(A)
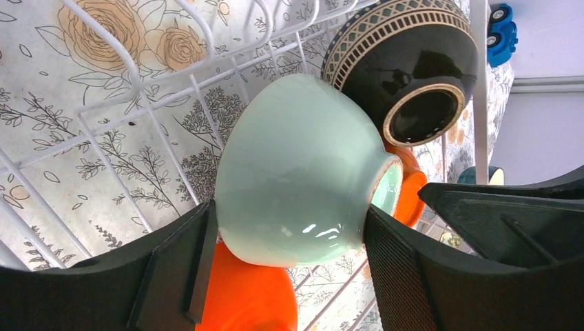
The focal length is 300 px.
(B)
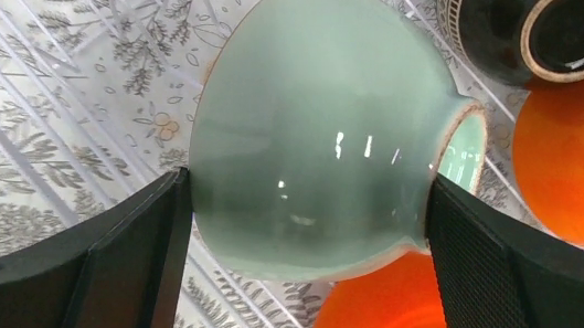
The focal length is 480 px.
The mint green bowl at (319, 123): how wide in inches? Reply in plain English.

About 3.2 inches.

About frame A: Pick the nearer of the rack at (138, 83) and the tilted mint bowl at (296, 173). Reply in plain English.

Should be the tilted mint bowl.

